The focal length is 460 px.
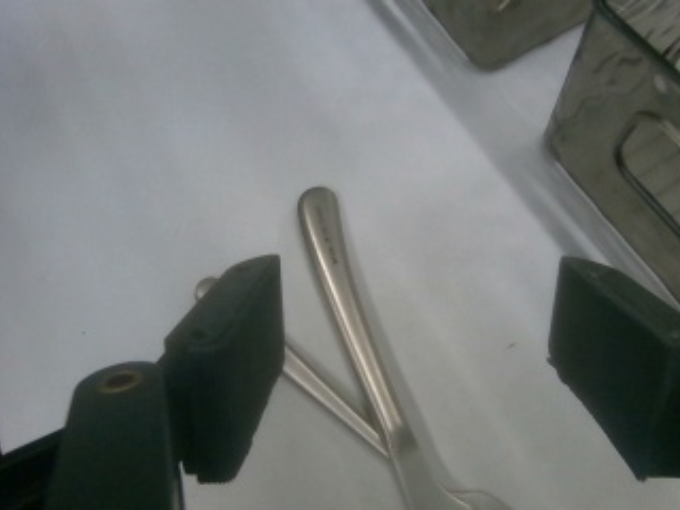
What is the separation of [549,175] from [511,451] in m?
0.113

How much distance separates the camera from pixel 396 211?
200 millimetres

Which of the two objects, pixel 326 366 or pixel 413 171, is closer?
pixel 326 366

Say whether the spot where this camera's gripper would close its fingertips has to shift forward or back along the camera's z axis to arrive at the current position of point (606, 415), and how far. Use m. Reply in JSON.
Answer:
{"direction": "back", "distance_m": 0.032}

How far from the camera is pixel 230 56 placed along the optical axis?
9.65 inches

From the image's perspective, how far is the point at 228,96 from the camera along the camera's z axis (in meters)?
0.237

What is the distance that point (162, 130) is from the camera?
0.237 meters

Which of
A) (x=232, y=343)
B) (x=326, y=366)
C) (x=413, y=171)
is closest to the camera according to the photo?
(x=232, y=343)

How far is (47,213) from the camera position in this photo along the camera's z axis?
234 mm

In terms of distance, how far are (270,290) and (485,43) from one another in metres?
0.166

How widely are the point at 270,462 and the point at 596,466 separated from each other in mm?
118

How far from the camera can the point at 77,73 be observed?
26.0 centimetres

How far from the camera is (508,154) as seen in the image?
199mm

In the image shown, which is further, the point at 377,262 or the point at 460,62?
the point at 460,62

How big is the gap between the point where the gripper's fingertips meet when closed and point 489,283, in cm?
8.3

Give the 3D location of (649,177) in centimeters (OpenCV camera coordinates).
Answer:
(12.8, -3.2, 18.1)

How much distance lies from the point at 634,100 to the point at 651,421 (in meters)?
0.106

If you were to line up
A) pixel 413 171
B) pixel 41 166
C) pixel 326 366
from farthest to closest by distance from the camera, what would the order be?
pixel 41 166, pixel 413 171, pixel 326 366

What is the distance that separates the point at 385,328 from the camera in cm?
18.5

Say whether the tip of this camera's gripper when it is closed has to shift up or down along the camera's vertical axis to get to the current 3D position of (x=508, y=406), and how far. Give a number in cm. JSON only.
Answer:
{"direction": "down", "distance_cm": 5.0}

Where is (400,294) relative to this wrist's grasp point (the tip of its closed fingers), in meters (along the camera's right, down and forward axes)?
(0.007, 0.009, 0.077)

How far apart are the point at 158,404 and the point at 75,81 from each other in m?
0.255

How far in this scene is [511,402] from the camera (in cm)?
16.7

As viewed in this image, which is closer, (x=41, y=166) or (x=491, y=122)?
(x=491, y=122)

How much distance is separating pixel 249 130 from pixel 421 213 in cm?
9.4

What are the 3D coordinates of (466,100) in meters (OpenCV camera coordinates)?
(0.059, -0.072, 0.212)

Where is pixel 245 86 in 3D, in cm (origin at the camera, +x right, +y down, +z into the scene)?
(-4.7, -8.5, 23.7)
